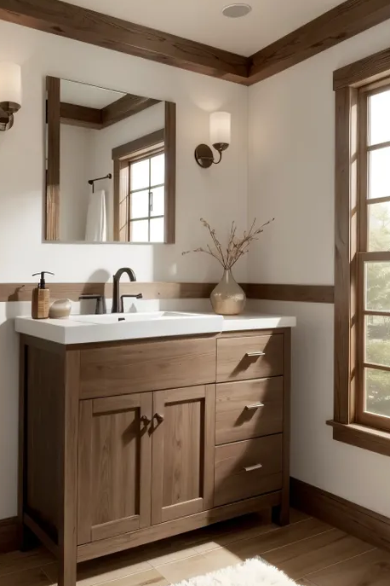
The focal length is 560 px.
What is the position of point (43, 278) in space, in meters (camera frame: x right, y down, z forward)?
(-0.65, -0.06, 2.41)

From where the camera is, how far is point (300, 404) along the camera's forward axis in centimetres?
290

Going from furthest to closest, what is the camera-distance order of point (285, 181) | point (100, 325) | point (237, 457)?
1. point (285, 181)
2. point (237, 457)
3. point (100, 325)

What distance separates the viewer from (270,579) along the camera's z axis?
213 cm

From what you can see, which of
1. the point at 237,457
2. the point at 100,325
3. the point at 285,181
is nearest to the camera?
the point at 100,325

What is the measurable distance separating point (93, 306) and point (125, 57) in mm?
1237

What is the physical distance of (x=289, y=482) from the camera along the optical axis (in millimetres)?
2697

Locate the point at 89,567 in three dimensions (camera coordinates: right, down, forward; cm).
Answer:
(-42, 109, 223)

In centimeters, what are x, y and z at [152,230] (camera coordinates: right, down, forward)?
(-22, -32, 286)

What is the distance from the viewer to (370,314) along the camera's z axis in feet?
8.38

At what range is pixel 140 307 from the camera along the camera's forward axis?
9.18ft

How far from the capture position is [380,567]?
2.26m

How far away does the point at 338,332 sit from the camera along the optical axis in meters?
2.65

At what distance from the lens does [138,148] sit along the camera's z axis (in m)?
2.81

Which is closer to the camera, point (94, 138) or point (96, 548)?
point (96, 548)

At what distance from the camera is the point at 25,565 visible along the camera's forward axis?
2.25m

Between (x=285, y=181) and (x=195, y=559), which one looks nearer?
(x=195, y=559)

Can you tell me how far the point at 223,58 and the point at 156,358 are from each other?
172 centimetres

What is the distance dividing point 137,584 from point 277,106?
240 centimetres

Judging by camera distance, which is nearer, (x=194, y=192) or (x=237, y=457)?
(x=237, y=457)

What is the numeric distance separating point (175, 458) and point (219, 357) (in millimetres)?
458

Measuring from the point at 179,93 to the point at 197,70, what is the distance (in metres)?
0.17

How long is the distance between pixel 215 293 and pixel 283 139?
0.91 metres
